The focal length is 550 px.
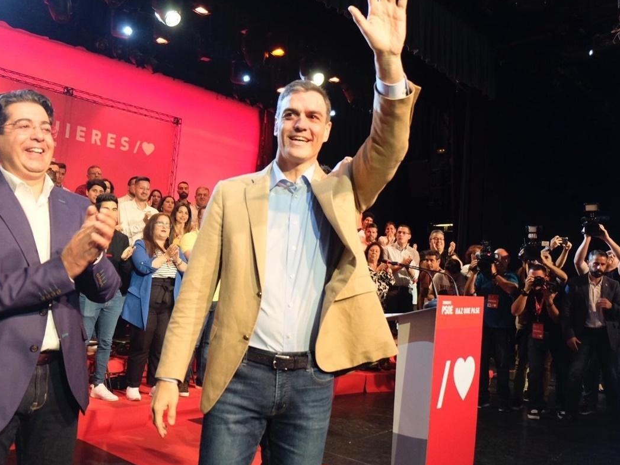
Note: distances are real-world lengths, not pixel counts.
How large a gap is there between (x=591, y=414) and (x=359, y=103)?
21.5ft

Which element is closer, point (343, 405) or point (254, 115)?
point (343, 405)

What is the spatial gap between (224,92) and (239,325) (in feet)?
33.5

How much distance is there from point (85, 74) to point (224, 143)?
312 cm

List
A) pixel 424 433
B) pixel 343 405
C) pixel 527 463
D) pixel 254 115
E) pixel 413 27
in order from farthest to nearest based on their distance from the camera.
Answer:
pixel 254 115 → pixel 413 27 → pixel 343 405 → pixel 527 463 → pixel 424 433

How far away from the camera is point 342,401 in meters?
6.11

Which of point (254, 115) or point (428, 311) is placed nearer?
point (428, 311)

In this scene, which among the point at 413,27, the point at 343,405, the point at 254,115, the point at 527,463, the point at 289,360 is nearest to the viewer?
the point at 289,360

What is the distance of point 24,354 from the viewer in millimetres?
1500

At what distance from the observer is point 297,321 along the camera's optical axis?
1.59 metres

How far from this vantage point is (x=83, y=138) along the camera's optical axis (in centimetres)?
875

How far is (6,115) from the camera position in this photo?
1623 millimetres

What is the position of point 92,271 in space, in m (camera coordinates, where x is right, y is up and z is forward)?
(-0.67, -0.12, 1.69)

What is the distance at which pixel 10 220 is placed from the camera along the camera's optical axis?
1.57 meters

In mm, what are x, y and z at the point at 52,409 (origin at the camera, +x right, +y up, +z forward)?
(-744, -511, 1572)

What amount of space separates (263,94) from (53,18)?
15.5ft

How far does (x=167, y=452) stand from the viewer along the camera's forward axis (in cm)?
384

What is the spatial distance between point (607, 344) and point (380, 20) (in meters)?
5.66

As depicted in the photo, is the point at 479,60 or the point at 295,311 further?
the point at 479,60

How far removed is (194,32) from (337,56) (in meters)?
2.32

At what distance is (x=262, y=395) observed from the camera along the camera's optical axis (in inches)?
60.2

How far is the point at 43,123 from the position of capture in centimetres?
167

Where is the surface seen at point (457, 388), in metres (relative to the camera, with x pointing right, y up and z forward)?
(0.68, -0.72, 2.60)
